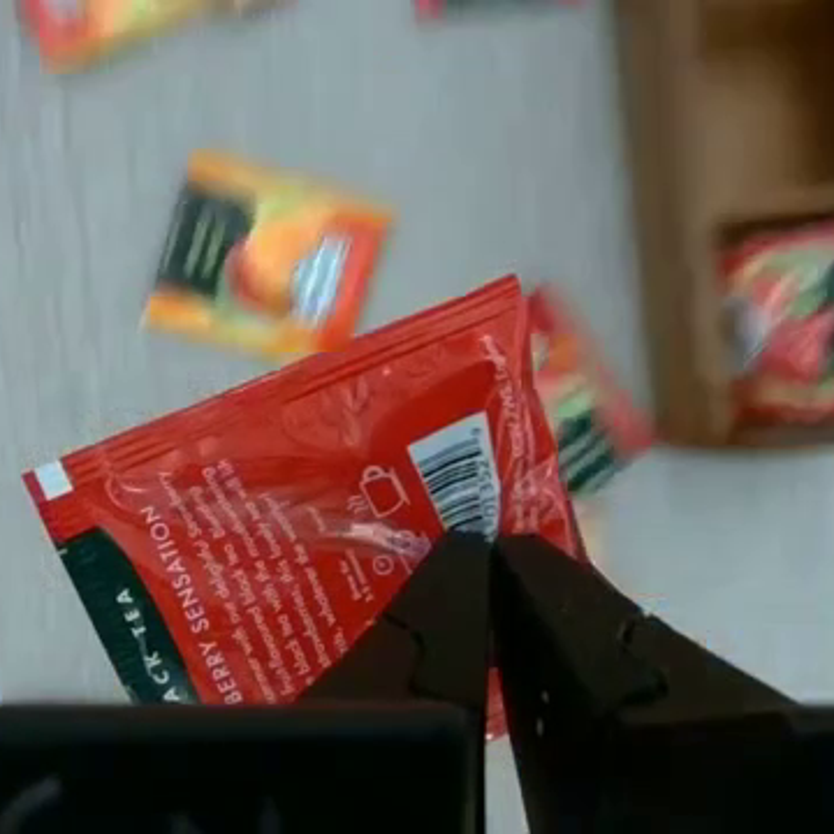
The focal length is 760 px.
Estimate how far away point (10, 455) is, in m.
0.277
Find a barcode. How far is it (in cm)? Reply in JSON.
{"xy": [452, 459], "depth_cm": 11.2}
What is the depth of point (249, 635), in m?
0.114
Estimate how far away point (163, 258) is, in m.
0.279
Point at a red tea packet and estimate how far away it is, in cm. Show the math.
Position in the image: (249, 520)
Edges: (90, 613), (548, 428)
Size in pixels = sqrt((548 - 90)^2 + (613 - 428)^2) = 494 px
True size: about 7.4 cm
Distance from the camera = focal length * true size / size in pixels = 760 * 7.4 / 494 = 11.4 cm
